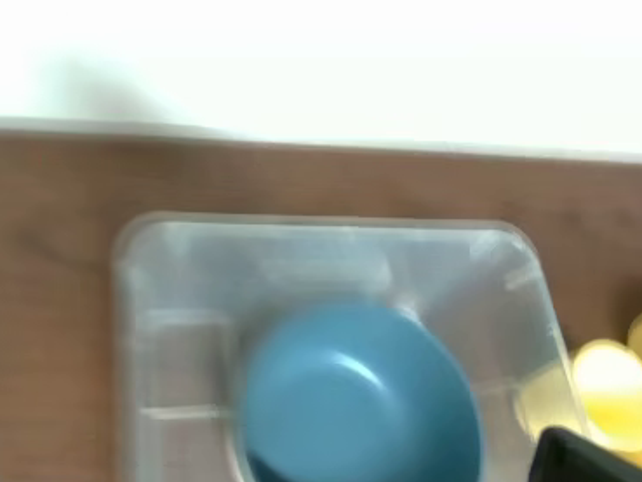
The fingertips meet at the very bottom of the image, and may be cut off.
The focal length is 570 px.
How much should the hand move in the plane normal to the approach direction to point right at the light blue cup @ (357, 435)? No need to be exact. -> Right by 8 cm / down by 23 cm
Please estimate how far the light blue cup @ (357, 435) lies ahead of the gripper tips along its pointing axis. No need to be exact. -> 25 cm
